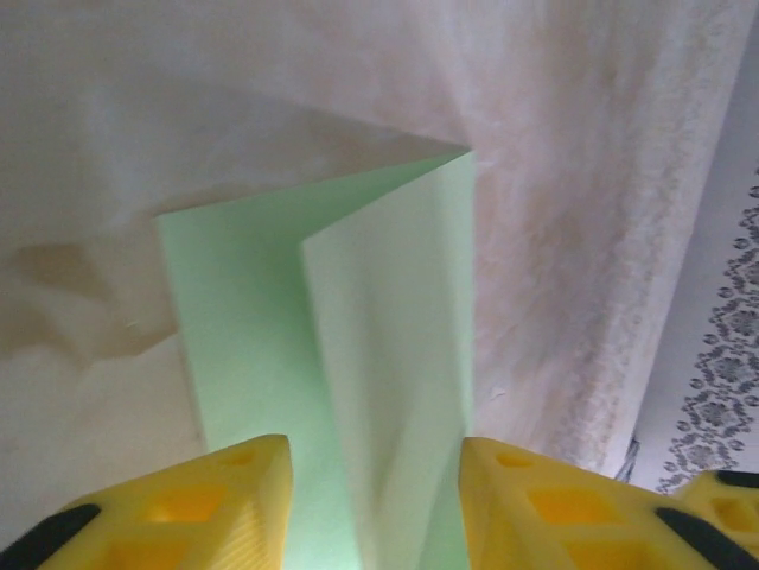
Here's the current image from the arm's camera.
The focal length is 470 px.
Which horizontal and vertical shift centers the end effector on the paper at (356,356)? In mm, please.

5 mm left, 2 mm up.

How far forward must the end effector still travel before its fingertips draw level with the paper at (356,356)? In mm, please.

About 34 mm.

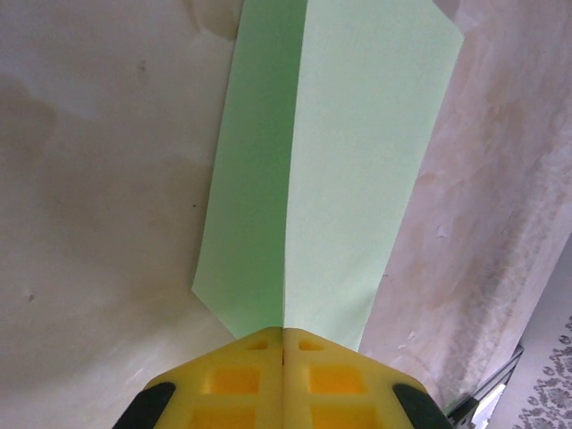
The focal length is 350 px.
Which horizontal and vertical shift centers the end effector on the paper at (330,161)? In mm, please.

15 mm right, 39 mm up.

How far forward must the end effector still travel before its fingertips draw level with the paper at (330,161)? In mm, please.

About 38 mm.

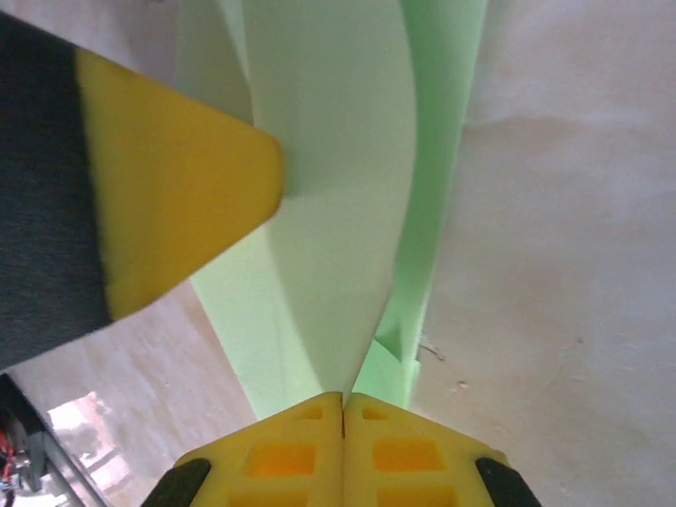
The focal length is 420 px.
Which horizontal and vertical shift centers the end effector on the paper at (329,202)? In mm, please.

3 mm left, 40 mm up.

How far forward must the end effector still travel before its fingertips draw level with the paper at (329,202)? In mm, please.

About 29 mm.

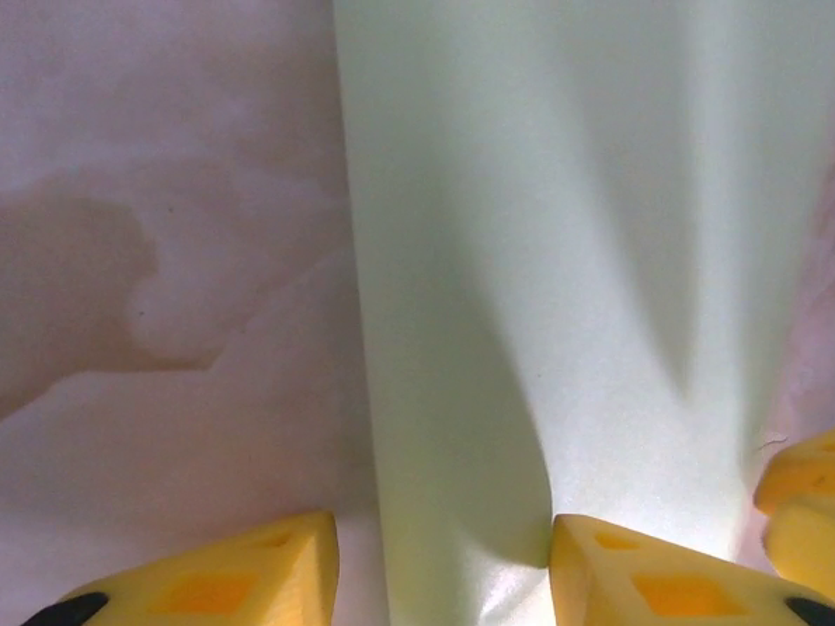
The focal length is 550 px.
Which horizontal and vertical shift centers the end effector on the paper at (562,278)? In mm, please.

22 mm right, 37 mm up.

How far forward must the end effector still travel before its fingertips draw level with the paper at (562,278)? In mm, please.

About 28 mm.

